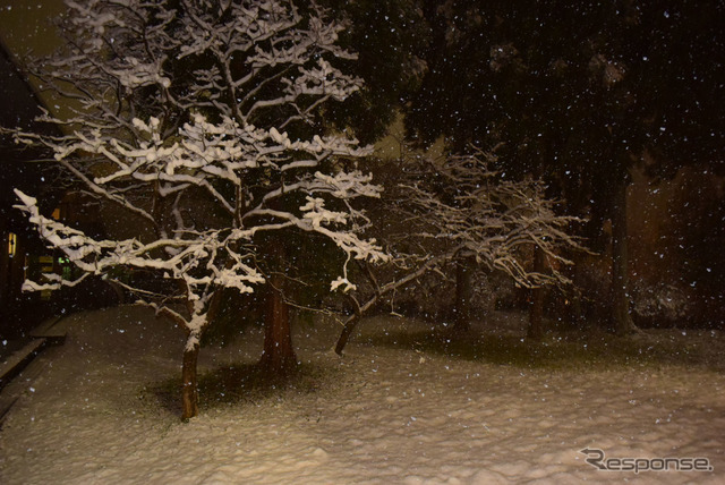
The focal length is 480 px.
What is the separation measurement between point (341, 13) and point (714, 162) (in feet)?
39.5

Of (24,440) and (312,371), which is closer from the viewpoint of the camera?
(24,440)

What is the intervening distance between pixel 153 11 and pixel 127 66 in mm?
1939

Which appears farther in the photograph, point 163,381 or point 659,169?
point 659,169

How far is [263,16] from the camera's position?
7.52 metres

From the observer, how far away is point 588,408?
722 centimetres

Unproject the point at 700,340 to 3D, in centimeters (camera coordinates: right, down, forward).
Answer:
(1004, 291, 1434)

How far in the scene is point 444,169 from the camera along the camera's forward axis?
33.1 ft

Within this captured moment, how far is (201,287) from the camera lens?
30.1 ft

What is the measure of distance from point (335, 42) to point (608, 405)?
7.55 meters

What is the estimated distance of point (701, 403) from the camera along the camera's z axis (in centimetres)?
743

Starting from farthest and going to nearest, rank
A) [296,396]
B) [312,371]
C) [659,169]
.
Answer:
[659,169] > [312,371] > [296,396]

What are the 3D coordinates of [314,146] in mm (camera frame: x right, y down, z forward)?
(-642, -1277, 6445)

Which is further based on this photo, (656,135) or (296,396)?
(656,135)

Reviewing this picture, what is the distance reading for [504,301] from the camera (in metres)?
20.8

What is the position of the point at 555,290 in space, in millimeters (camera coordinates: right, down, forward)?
(7028, 1752, 17578)

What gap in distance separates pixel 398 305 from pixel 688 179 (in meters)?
12.7

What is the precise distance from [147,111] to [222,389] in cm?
520

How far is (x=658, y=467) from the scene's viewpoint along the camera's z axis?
5.04m

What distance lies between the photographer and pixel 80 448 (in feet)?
20.5

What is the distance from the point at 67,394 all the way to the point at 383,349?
23.3 feet

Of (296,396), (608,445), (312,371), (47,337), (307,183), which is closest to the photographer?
(608,445)

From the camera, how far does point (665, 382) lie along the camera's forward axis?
29.3ft
